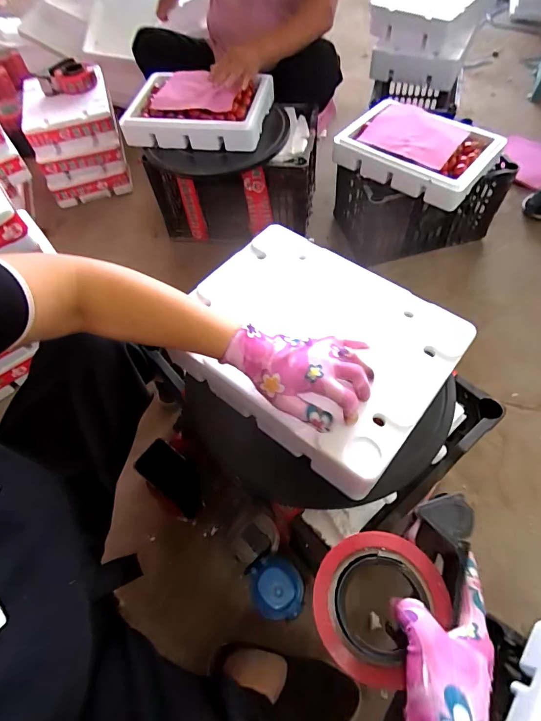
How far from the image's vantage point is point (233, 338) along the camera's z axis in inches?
16.25

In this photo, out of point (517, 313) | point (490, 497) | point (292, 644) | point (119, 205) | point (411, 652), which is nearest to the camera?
point (411, 652)

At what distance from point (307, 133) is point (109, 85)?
1051 mm

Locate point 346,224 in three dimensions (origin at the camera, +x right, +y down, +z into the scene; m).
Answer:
(0.256, -0.456, 1.306)

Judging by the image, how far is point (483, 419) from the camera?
0.552 m

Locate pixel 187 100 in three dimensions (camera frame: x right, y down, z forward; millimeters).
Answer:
(-217, -683, 1035)

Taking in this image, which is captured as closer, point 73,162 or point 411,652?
point 411,652

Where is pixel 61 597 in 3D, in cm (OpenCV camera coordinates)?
(-16.4, 18.6, 30.0)

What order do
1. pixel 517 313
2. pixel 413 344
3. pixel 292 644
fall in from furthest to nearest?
pixel 517 313, pixel 292 644, pixel 413 344

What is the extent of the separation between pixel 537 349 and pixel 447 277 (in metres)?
0.297

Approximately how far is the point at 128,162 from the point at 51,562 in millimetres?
1441

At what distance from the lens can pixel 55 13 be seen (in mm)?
1724

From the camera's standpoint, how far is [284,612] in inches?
20.22

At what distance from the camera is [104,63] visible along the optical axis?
159.9 cm

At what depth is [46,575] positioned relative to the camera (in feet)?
0.976

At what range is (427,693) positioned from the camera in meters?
0.253

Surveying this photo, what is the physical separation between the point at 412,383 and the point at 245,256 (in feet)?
1.007

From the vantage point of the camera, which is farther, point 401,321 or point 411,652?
point 401,321

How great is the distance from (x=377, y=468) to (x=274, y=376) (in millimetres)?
146

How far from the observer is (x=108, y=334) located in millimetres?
403

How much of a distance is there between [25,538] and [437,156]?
3.519ft

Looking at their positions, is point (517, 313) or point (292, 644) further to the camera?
point (517, 313)

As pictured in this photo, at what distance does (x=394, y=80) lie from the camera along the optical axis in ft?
4.369
